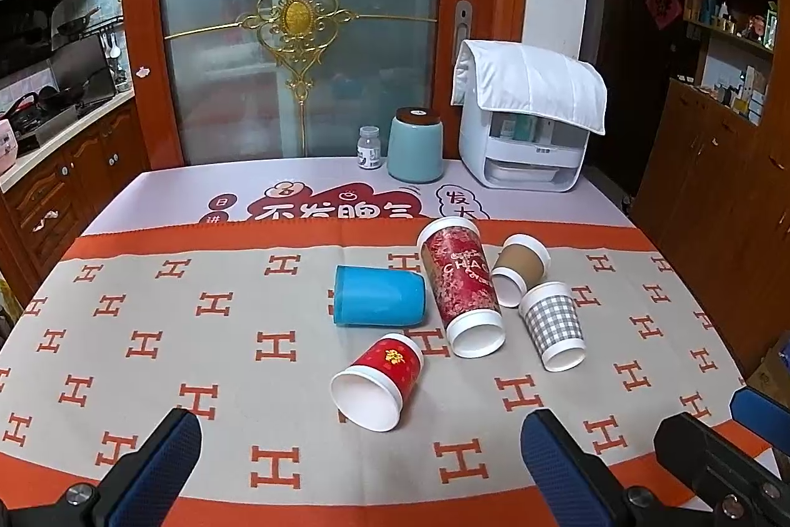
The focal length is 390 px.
Input: Depth of the small white bottle at (367, 149) from the viewer? Answer in millimetres.
Output: Depth: 766mm.
Input: What's the actual width across the tall red cup at (451, 251)? Answer in millimetres.
Output: About 69mm across.
Input: Estimate the small red cup at (371, 392)'s real width, not how big it looks in the image. Answer in millimetres.
Output: I'd estimate 60mm.
